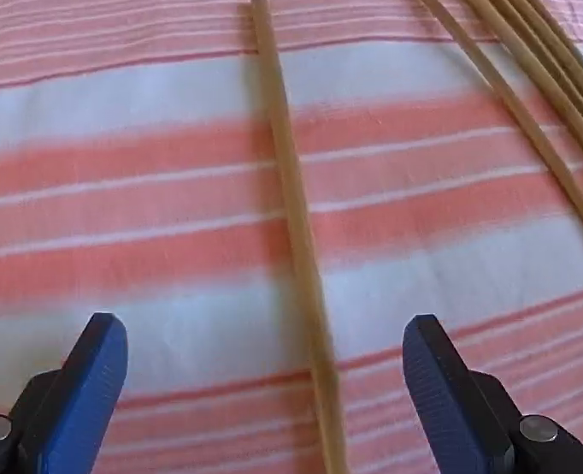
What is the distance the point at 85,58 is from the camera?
16.8cm

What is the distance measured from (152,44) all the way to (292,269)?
9.5 cm

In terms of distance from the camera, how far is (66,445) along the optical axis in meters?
0.077

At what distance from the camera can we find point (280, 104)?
16.9cm

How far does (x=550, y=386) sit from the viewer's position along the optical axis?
13.9 cm

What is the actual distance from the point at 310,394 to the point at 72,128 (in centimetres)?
10.7

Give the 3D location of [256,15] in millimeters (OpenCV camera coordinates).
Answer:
(-12, -82, 185)

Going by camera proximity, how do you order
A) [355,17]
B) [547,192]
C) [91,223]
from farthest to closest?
[355,17]
[547,192]
[91,223]

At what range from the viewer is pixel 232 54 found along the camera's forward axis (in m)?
0.176

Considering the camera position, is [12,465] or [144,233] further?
[144,233]

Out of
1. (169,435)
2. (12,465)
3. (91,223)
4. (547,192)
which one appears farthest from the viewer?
(547,192)

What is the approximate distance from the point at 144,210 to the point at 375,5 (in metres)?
0.125

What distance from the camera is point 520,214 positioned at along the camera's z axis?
0.534ft

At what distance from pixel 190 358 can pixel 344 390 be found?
41 mm

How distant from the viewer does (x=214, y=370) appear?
13.1 cm

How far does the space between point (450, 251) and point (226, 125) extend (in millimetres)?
80

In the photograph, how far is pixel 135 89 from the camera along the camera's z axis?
0.164m

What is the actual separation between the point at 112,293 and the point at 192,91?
2.84 inches

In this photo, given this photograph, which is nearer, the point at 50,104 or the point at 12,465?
the point at 12,465

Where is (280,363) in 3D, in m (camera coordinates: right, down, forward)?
(-0.003, 0.033, 0.134)

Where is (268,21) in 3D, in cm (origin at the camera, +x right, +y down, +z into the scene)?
(-0.8, -8.0, 18.5)

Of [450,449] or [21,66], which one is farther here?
[21,66]

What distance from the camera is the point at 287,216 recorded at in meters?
0.152
